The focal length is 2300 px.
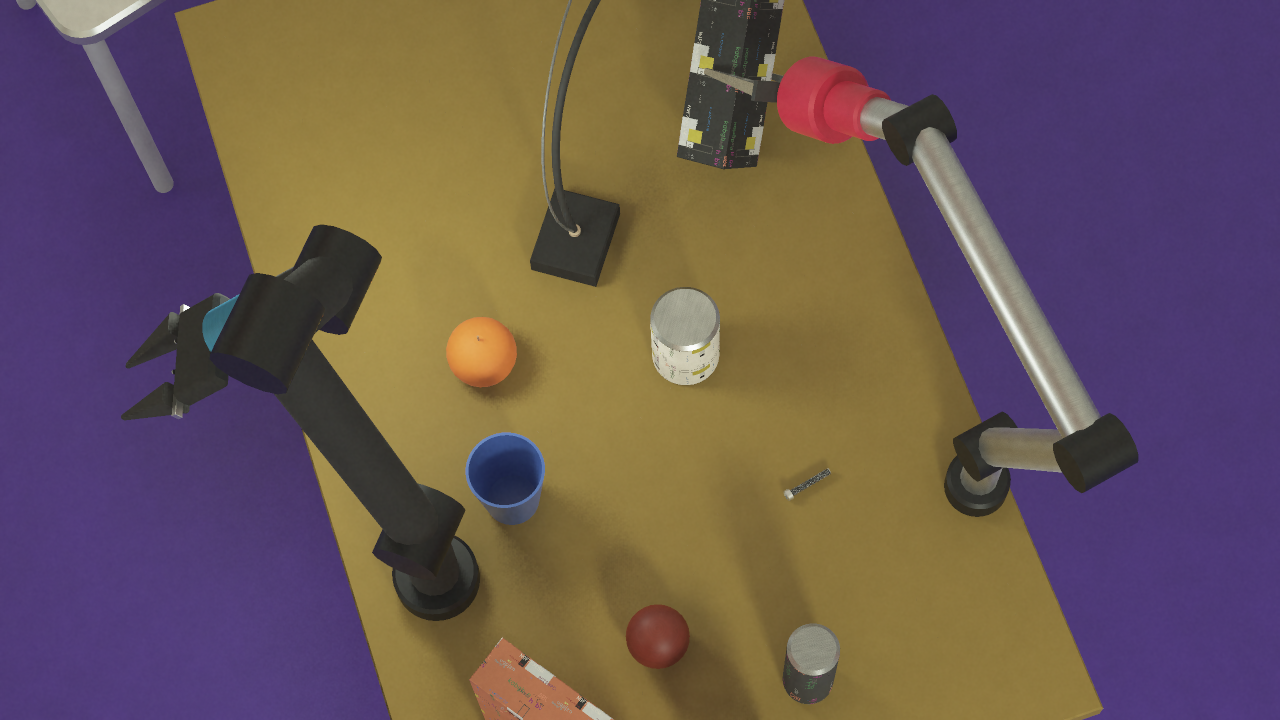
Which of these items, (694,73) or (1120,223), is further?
(1120,223)

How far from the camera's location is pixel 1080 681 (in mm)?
2394

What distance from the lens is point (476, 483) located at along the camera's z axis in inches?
95.50

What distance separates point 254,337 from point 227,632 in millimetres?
1297

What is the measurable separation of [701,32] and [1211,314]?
102.5 cm

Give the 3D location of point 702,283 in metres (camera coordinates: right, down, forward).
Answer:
(0.070, -0.086, 2.570)

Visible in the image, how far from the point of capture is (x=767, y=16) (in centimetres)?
251.8

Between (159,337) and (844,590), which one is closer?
(159,337)

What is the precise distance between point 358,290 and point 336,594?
3.595 feet

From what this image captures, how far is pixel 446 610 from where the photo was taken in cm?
240.5

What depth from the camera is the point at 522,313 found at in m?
2.56

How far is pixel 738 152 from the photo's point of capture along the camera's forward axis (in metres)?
2.54

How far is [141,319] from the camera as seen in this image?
10.579 feet

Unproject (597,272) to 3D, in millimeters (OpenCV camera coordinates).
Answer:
(-47, -97, 2551)

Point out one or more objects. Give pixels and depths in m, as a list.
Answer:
- can [810, 663]: 2.271 m
- bolt [806, 484]: 2.470 m

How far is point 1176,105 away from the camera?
330.7 centimetres

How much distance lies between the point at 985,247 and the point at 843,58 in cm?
121.6

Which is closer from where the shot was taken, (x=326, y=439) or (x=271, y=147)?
(x=326, y=439)
